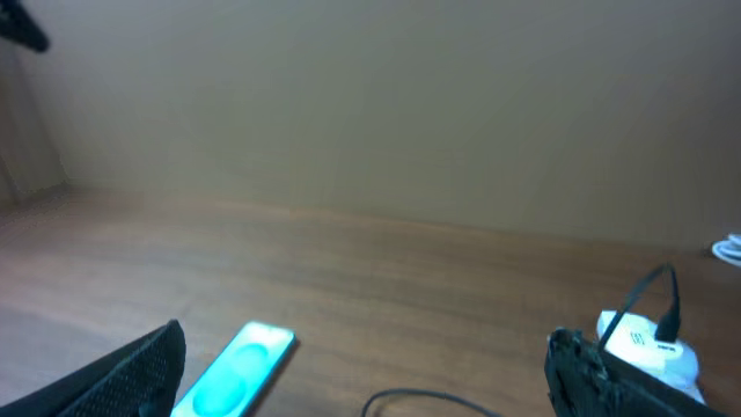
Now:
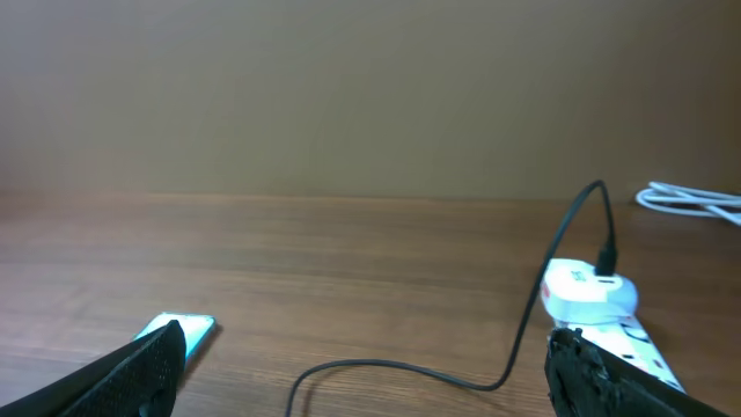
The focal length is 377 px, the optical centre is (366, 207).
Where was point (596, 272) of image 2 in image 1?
[657, 337]
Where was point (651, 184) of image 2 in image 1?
[729, 237]
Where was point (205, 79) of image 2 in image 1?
[289, 106]
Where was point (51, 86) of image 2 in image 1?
[159, 104]
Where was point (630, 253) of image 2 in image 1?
[698, 309]
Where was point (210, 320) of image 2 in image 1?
[290, 335]
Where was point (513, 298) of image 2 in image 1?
hidden
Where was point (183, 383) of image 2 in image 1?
[270, 391]
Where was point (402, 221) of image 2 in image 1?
[462, 252]
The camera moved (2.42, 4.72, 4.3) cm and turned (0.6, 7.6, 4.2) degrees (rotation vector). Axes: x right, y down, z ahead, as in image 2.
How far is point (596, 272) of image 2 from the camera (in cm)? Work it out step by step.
In image 1: (657, 337)
Lens distortion: small
With the camera's turn undone = (657, 337) rotated by (-0.6, -7.6, -4.2) degrees = (593, 312)
Parallax in y = 312 - 272 = 40 px
Pixels from centre = 312 - 207 = 105 px
Depth = (focal length * move down - pixels from centre * move ahead) / parallax = (377 * 4.72 - 105 * 4.3) / 40 = (1779.44 - 451.5) / 40 = 1327.94 / 40 = 33.2 cm
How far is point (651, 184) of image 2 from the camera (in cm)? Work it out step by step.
In image 1: (729, 237)
Lens distortion: small
With the camera's turn undone = (729, 237) rotated by (-0.6, -7.6, -4.2) degrees = (644, 215)
Parallax in y = 215 - 184 = 31 px
Pixels from centre = 215 - 207 = 8 px
Depth = (focal length * move down - pixels from centre * move ahead) / parallax = (377 * 4.72 - 8 * 4.3) / 31 = (1779.44 - 34.4) / 31 = 1745.04 / 31 = 56.3 cm
